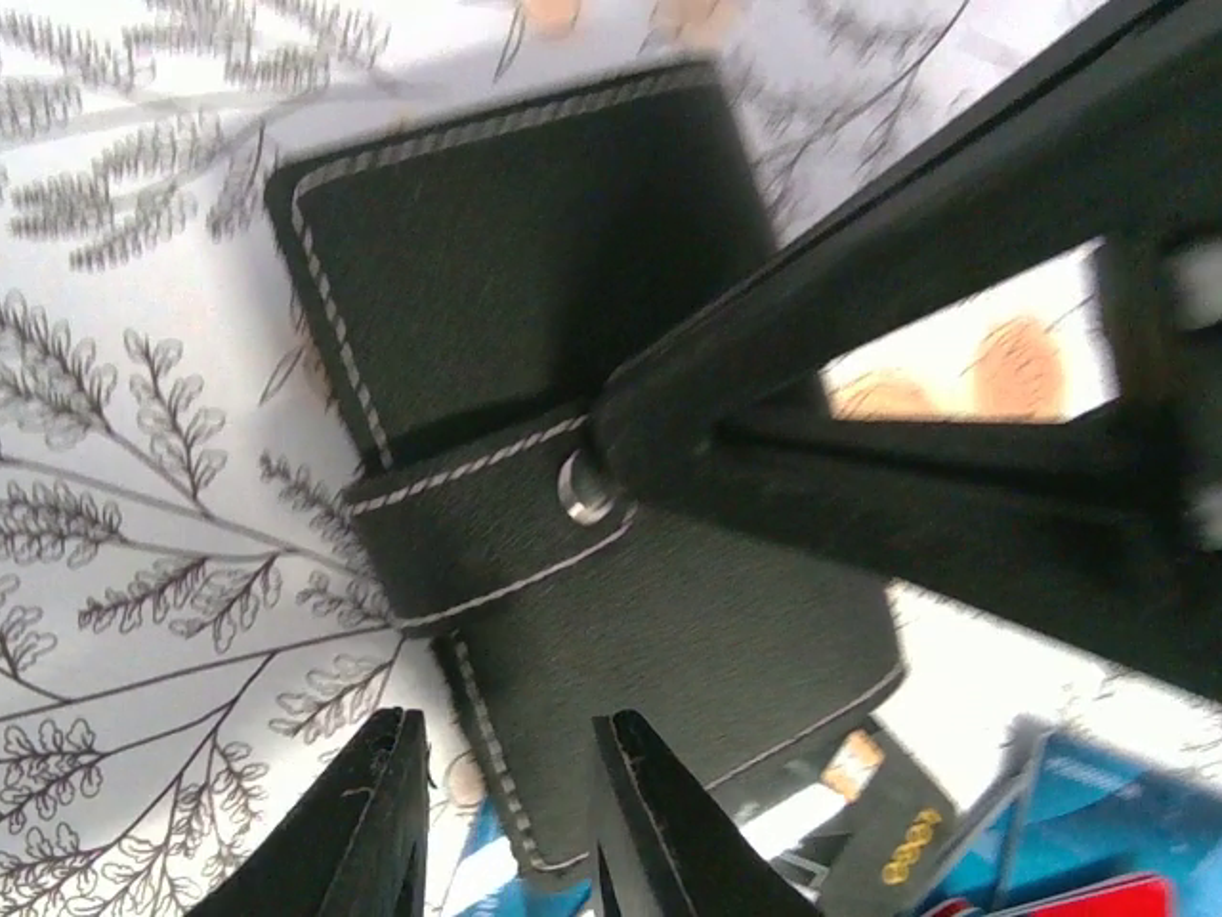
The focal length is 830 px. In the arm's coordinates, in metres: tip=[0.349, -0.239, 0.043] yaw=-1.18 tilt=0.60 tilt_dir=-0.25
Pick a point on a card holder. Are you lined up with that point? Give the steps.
Card holder: pixel (512, 237)
Going straight down, the gripper lands at: (468, 720)
Offset right in the image: about 0.006 m
Offset up in the image: about 0.065 m
Image right, in the arm's axes = (cos(yaw), sin(yaw)) = (cos(-1.18), sin(-1.18)) = (0.381, -0.925)
Image up, in the arm's axes = (-sin(yaw), cos(yaw)) = (0.925, 0.381)
Move = offset right * image right + offset up * image up = 0.006 * (0.381, -0.925) + 0.065 * (0.925, 0.381) = (0.062, 0.019) m
New position = tip + move = (0.349, -0.239) + (0.062, 0.019) = (0.411, -0.220) m
Length of the move = sqrt(0.062^2 + 0.019^2) = 0.065 m
Lined up (within 0.02 m)? 0.065 >= 0.02, so no
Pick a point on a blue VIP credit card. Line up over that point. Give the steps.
Blue VIP credit card: pixel (1119, 820)
Going straight down, the gripper lands at: (468, 720)
Offset right in the image: about 0.147 m
Offset up in the image: about -0.041 m
Image right, in the arm's axes = (cos(yaw), sin(yaw)) = (cos(-1.18), sin(-1.18)) = (0.381, -0.925)
Image up, in the arm's axes = (-sin(yaw), cos(yaw)) = (0.925, 0.381)
Move = offset right * image right + offset up * image up = 0.147 * (0.381, -0.925) + (-0.041) * (0.925, 0.381) = (0.018, -0.152) m
New position = tip + move = (0.349, -0.239) + (0.018, -0.152) = (0.367, -0.391) m
Length of the move = sqrt(0.018^2 + (-0.152)^2) = 0.153 m
Already lined up (within 0.02 m)? 0.153 >= 0.02, so no
